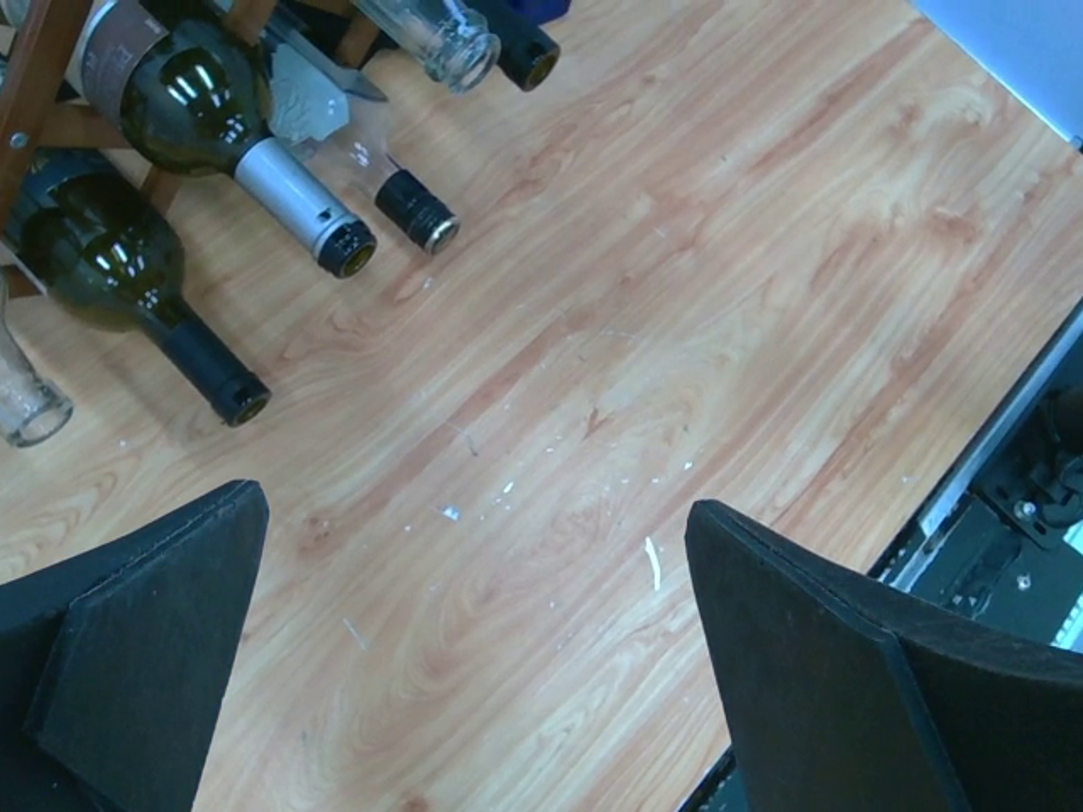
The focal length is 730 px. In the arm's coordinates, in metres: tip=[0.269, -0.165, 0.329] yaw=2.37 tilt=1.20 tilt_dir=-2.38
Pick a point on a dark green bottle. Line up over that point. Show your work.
Dark green bottle: at (119, 279)
Going straight down, the gripper lands at: (415, 605)
Gap right in the image ≈ -0.166 m
Gap up in the image ≈ 0.151 m
Image right, in the arm's axes = (cos(yaw), sin(yaw)) = (cos(2.37), sin(2.37)) = (-0.717, 0.697)
Image up, in the arm's axes = (-sin(yaw), cos(yaw)) = (-0.697, -0.717)
Move = gap right × image right + gap up × image up = -0.166 × (-0.717, 0.697) + 0.151 × (-0.697, -0.717) = (0.014, -0.224) m
New position = tip + move = (0.269, -0.165) + (0.014, -0.224) = (0.283, -0.389) m
Distance to move = √(0.014² + (-0.224)²) = 0.224 m
Lined up before moving (within 0.02 m)? 0.224 ≥ 0.02, so no
